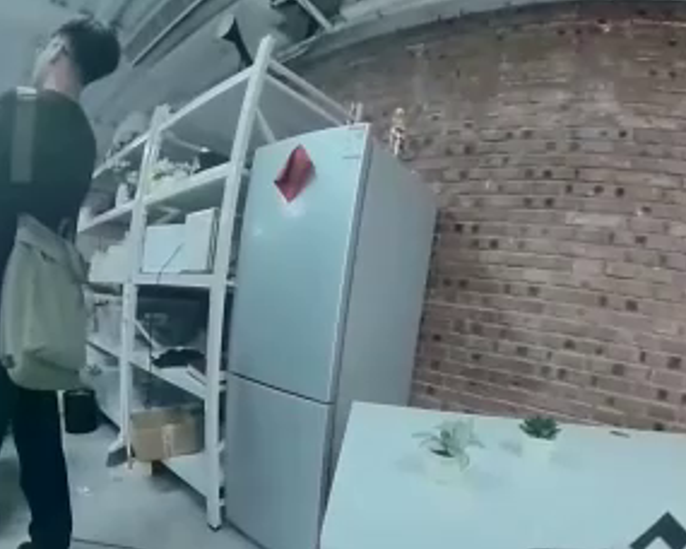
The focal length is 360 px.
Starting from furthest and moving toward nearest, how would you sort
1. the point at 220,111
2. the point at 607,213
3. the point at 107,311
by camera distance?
the point at 107,311, the point at 220,111, the point at 607,213

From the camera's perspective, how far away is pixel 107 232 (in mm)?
2655

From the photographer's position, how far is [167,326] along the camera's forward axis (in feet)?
7.108

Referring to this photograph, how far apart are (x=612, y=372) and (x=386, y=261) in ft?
2.786

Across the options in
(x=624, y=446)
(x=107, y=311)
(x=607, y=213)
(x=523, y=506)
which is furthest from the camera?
(x=107, y=311)

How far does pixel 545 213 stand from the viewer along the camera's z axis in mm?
1215

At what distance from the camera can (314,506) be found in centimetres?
95.7

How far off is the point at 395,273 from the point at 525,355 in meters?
0.556

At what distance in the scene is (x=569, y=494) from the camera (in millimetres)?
375

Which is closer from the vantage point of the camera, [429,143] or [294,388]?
[294,388]

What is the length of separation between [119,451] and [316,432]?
1196mm

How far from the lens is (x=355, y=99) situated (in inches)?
74.74

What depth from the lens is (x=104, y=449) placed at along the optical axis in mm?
1787

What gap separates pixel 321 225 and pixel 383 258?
0.224 meters

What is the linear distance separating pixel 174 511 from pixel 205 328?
42.44 inches

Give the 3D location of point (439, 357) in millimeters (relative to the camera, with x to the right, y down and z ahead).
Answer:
(381, 325, 1381)

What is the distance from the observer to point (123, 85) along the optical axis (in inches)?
124.82

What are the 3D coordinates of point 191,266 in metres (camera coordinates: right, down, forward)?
(-0.621, -0.049, 1.496)

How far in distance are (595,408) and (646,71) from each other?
50.44 inches

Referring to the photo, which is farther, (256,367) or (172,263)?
(172,263)

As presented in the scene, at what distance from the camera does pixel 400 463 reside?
0.471m

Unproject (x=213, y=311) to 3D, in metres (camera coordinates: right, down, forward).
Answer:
(-0.464, 0.121, 1.290)

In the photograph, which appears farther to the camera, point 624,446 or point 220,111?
point 220,111
